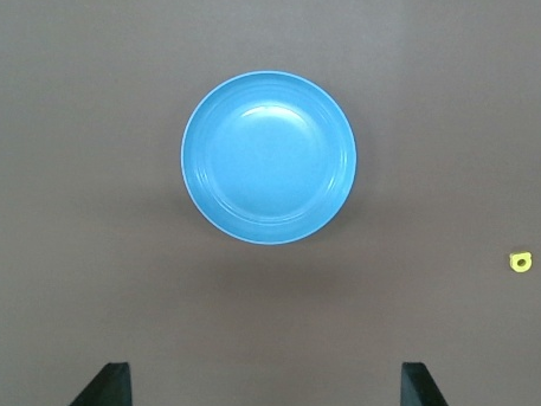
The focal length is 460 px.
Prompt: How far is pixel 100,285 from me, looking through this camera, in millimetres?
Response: about 584 millimetres

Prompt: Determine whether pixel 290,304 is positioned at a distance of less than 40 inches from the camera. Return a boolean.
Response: true

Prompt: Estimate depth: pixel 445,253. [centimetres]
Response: about 56.0 centimetres

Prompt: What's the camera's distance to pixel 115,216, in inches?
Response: about 22.2 inches

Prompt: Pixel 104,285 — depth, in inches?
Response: about 23.0 inches

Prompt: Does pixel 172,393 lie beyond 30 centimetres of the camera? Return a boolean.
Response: true

